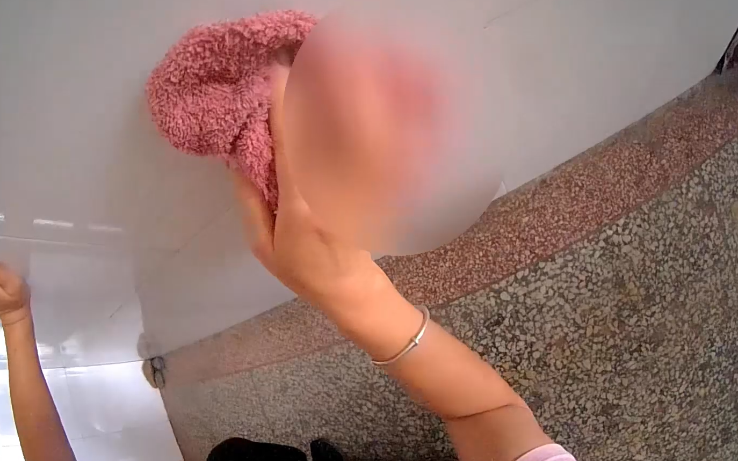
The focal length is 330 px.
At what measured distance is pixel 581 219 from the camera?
0.51 m

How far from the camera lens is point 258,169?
6.11 inches

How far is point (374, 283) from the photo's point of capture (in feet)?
0.75

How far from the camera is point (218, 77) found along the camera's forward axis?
118 mm

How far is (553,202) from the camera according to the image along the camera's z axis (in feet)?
1.77

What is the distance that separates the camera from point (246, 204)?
0.572 feet

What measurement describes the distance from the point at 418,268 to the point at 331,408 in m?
0.41

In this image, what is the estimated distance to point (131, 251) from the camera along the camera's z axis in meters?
1.16

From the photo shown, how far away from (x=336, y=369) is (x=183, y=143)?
697mm

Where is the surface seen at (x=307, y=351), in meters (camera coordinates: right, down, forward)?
(-0.148, 0.298, 0.769)

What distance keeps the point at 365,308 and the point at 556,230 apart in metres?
0.47

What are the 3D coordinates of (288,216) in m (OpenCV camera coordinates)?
(-0.042, -0.007, 0.170)

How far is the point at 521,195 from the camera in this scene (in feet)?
1.86

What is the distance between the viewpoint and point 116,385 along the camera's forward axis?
1061mm

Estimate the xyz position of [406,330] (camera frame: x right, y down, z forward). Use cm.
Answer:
(2.9, 7.4, 23.9)
